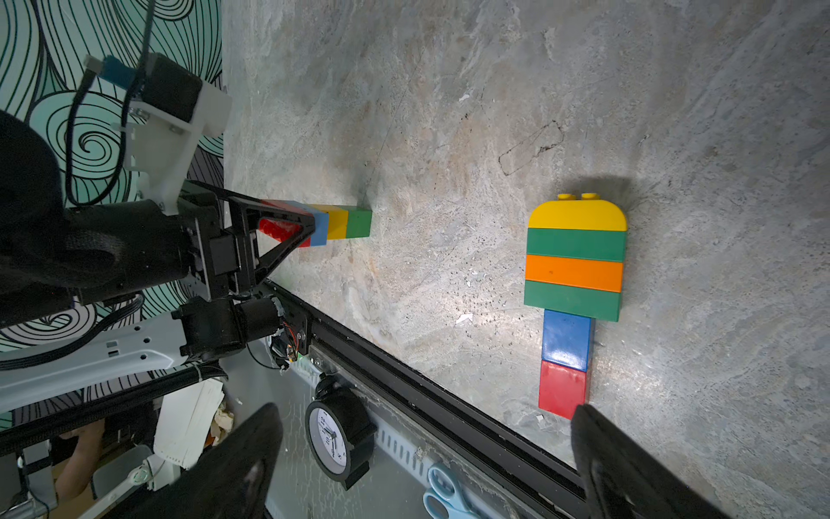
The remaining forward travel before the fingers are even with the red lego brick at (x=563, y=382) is 9.7 cm.
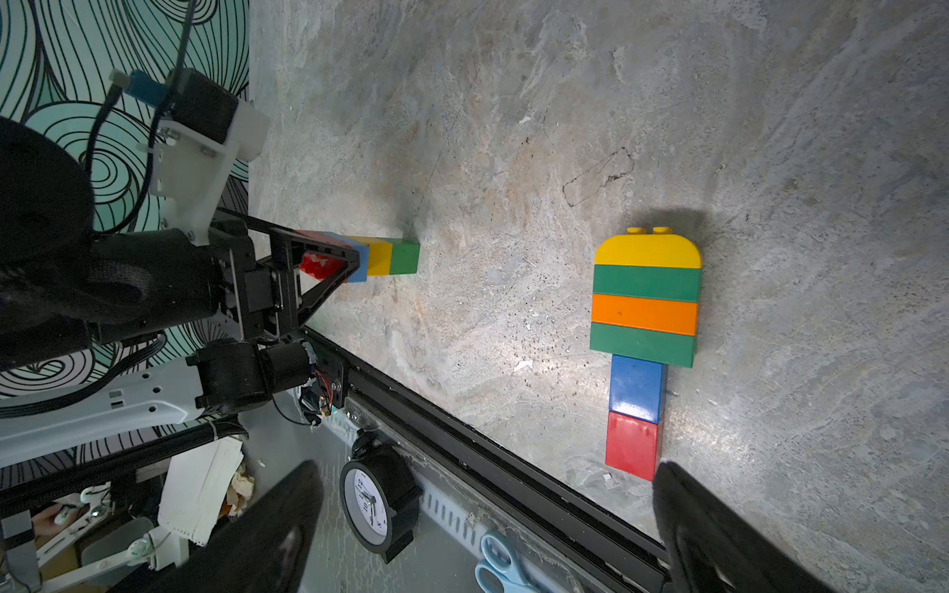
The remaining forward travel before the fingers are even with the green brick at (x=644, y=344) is 12.1 cm.
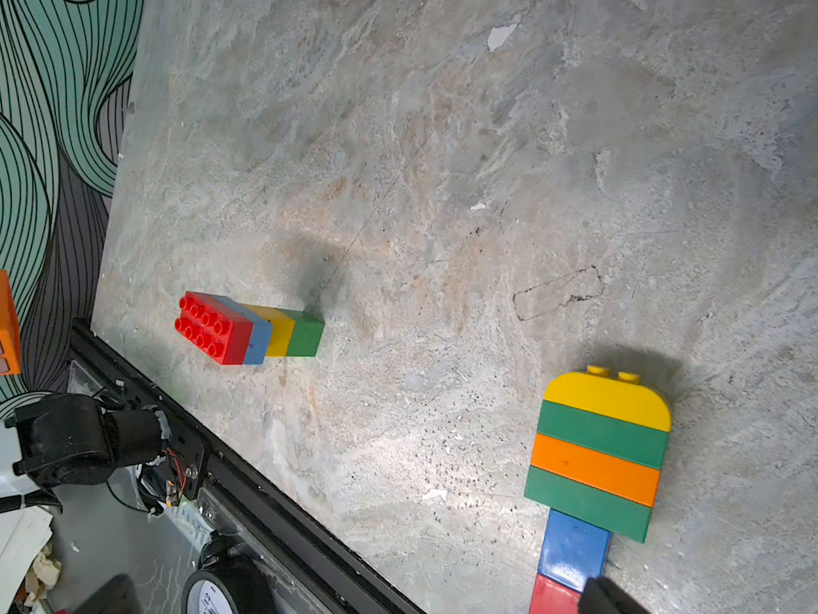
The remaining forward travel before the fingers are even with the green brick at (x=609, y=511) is 12.1 cm.
